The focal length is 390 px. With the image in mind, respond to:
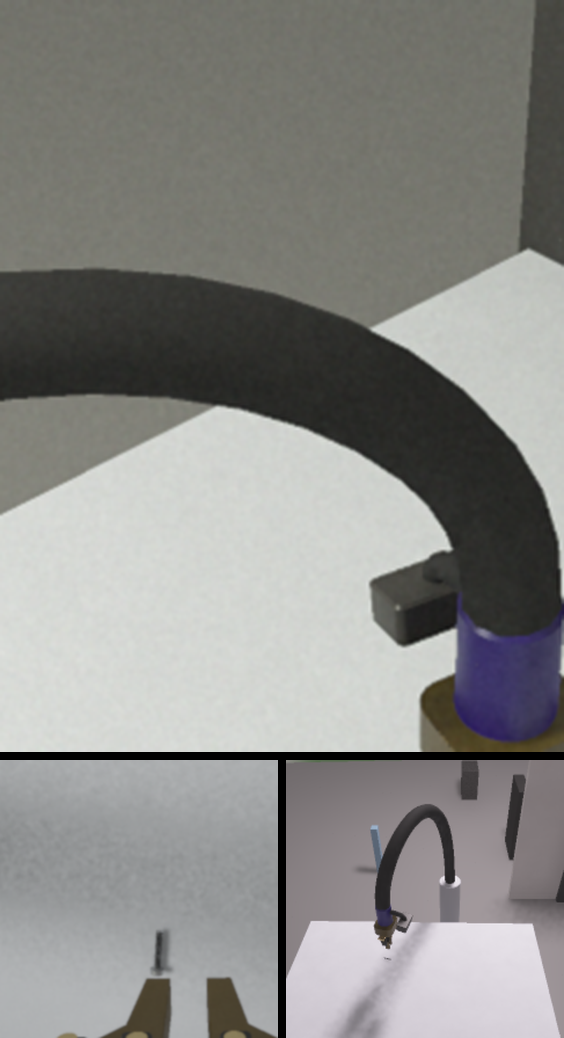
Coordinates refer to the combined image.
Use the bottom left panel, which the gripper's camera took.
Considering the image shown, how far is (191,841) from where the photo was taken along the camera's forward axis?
20.2 centimetres

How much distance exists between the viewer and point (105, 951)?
0.225m

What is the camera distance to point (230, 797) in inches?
7.63

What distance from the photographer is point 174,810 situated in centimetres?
20.0

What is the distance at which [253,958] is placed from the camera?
21.5 centimetres

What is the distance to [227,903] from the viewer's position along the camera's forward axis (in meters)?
0.209
